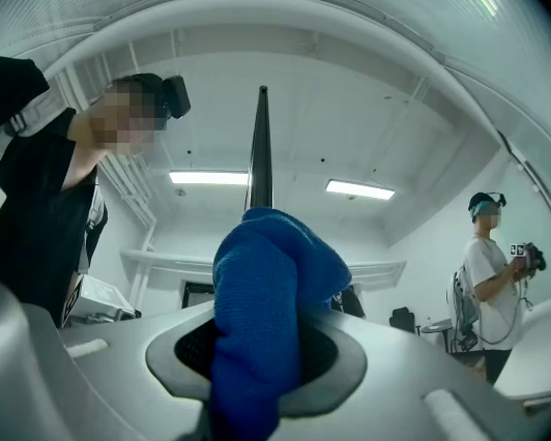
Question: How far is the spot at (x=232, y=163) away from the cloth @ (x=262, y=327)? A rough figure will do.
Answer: I'd say 234 centimeters.

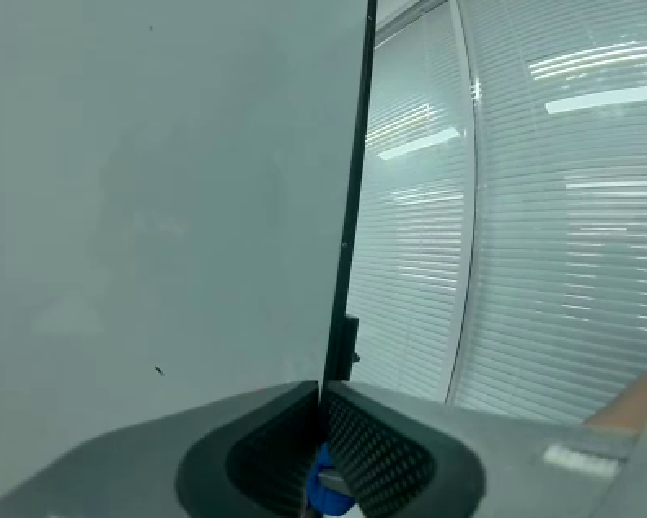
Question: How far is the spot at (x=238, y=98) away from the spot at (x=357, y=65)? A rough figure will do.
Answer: I'd say 18 centimeters.

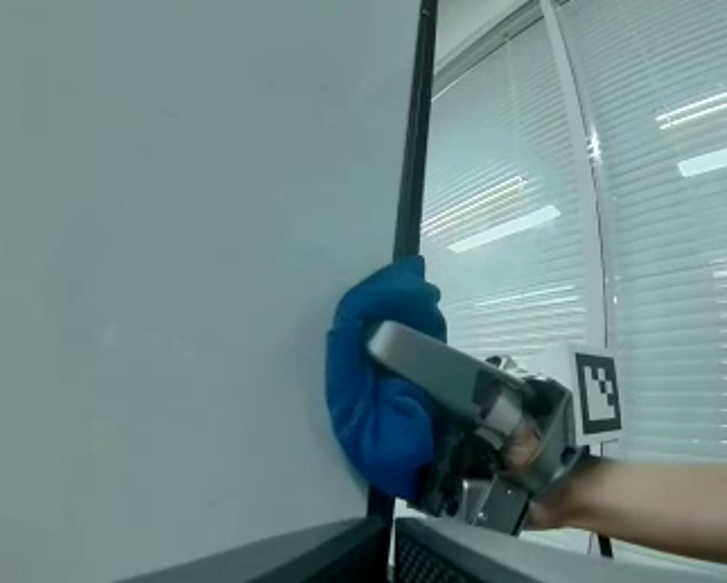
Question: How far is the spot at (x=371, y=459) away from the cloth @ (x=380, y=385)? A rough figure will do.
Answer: I'd say 4 centimeters.

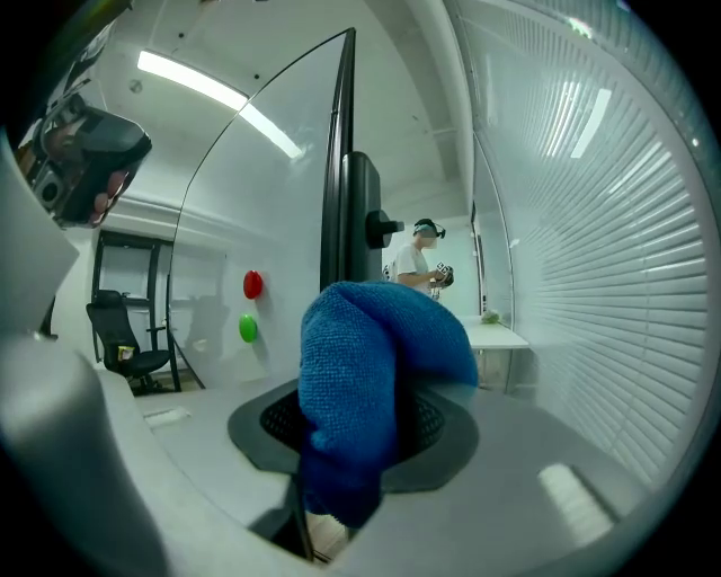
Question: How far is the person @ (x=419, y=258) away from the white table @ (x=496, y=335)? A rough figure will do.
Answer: I'd say 72 centimeters.

